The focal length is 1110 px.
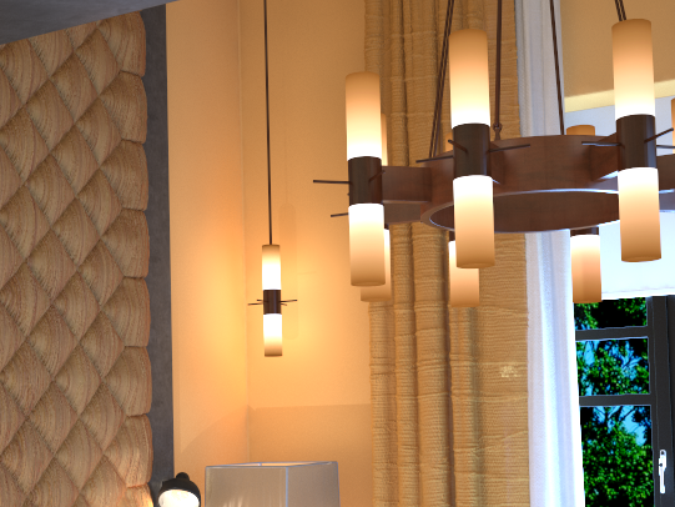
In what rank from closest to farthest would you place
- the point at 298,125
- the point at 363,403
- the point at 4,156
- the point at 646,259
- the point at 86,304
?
the point at 646,259, the point at 4,156, the point at 86,304, the point at 363,403, the point at 298,125

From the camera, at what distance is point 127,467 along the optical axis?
4.50 metres

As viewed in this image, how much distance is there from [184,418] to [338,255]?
1.09m

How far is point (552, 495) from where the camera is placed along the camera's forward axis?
461cm

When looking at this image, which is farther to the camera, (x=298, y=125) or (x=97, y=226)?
(x=298, y=125)

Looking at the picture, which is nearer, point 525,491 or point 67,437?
point 67,437

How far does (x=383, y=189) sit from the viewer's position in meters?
2.83

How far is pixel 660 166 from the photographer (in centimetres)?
282

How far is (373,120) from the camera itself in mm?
2821

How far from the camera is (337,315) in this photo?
5344mm

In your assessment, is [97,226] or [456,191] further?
[97,226]

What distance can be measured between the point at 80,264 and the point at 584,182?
2374mm

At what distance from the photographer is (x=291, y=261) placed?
217 inches

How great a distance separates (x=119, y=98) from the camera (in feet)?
15.4

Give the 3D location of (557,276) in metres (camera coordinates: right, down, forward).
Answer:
(0.94, 0.10, 4.76)

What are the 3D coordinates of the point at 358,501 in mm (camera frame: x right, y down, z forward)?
(101, 1174, 5168)

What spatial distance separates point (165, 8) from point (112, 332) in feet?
5.18

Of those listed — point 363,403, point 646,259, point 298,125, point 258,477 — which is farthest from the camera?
point 298,125

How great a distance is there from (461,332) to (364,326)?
1.99ft

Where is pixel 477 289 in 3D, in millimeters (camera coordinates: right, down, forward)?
(424, 109, 3372)

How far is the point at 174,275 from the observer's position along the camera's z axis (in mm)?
5077

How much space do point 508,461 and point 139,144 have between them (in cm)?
210

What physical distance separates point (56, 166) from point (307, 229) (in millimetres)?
1510
